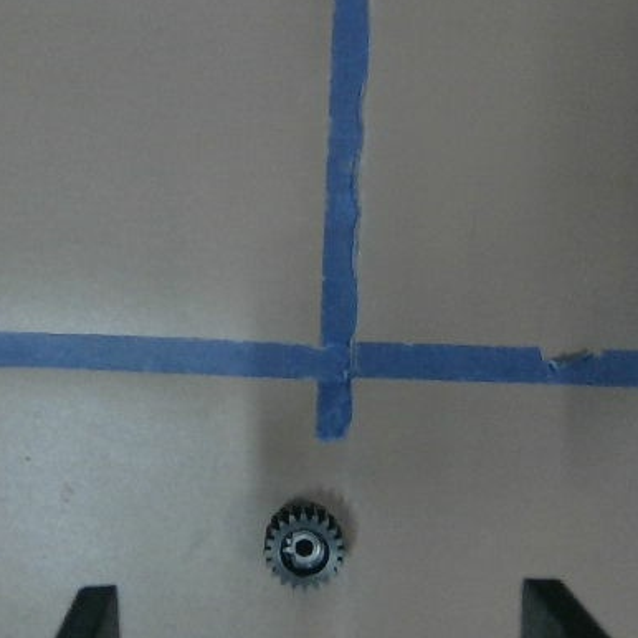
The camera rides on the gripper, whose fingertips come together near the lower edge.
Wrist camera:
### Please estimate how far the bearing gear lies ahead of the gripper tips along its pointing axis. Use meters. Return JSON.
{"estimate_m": 0.048}

